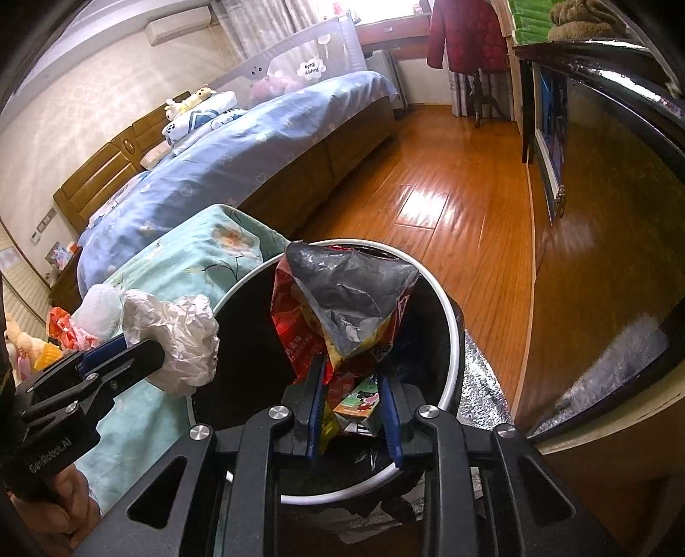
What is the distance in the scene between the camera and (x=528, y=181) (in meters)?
0.949

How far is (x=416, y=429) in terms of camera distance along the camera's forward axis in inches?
2.82

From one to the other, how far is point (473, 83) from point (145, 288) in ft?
7.562

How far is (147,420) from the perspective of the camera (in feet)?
0.472

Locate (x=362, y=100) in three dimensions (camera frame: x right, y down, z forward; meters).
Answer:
(0.076, -0.999, 1.094)

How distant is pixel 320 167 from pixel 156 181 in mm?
674

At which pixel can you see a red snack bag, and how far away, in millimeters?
(343, 308), 99 millimeters

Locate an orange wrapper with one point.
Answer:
(64, 329)

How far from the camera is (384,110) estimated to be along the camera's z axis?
1.331 m

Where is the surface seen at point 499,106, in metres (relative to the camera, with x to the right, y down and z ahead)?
(1.208, -1.497, 1.455)

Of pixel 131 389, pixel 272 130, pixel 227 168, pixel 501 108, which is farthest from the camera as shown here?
pixel 501 108

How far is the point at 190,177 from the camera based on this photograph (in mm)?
586

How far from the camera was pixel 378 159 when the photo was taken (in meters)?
1.384

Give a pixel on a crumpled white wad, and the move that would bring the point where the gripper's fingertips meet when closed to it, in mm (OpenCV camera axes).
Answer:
(179,338), offset (-102, -11, 7)

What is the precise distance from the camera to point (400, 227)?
95.9 cm

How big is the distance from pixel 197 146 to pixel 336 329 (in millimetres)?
862

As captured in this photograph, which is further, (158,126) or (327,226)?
(158,126)

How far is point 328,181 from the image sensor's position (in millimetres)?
1109

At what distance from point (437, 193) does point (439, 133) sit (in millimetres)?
823

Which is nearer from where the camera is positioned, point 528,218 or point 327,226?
point 528,218
